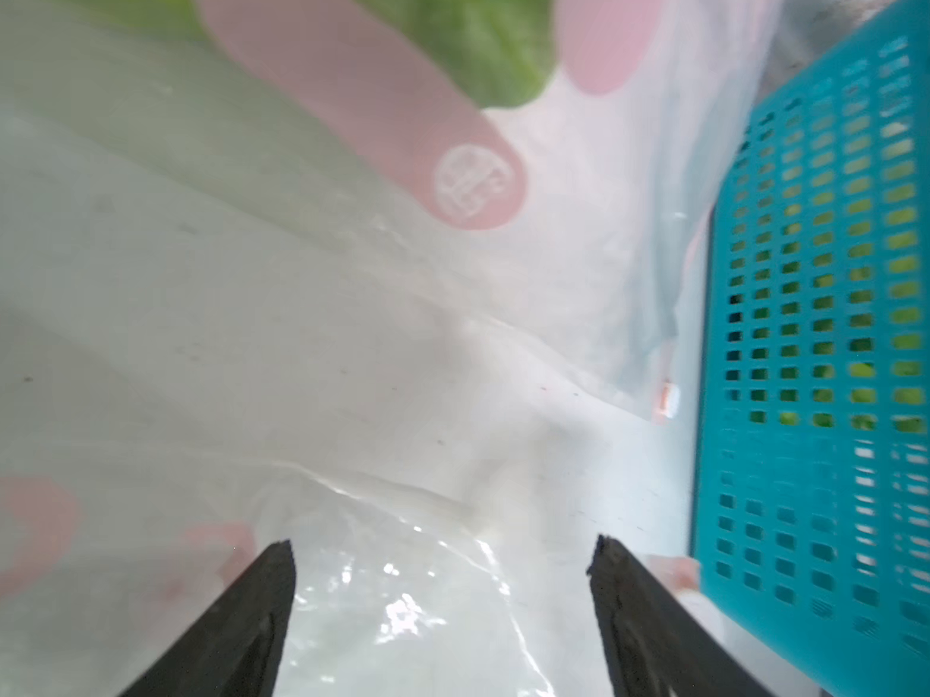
[request] How far does the arm still need to advance before the fingertips are even with the basket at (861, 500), in cm?
[reply] 5.3 centimetres
[request] Which side would I find the basket on relative to my fingers, left or right?
[reply] right
